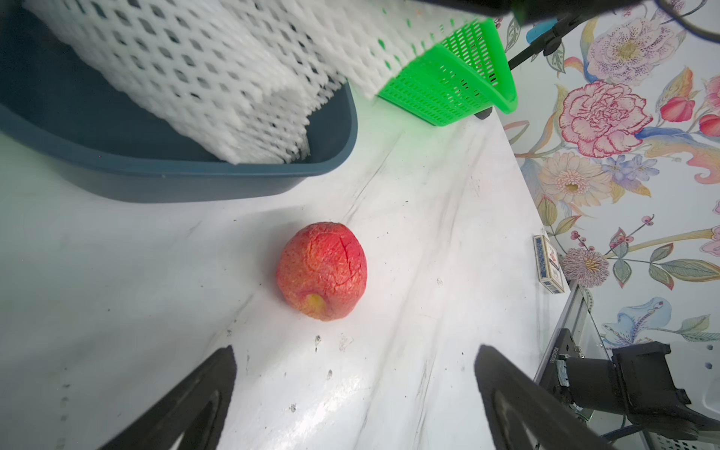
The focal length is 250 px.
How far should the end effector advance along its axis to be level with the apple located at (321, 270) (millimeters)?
42 millimeters.
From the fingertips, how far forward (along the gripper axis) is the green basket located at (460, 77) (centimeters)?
The green basket located at (460, 77) is 22.5 centimeters ahead.
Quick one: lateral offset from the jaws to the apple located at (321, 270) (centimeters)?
Should be 1.8 centimeters to the left.
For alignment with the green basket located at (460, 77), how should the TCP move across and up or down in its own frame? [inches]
To center the green basket located at (460, 77) on the tool axis, the gripper moves 4.1 inches to the right and 3.6 inches up.
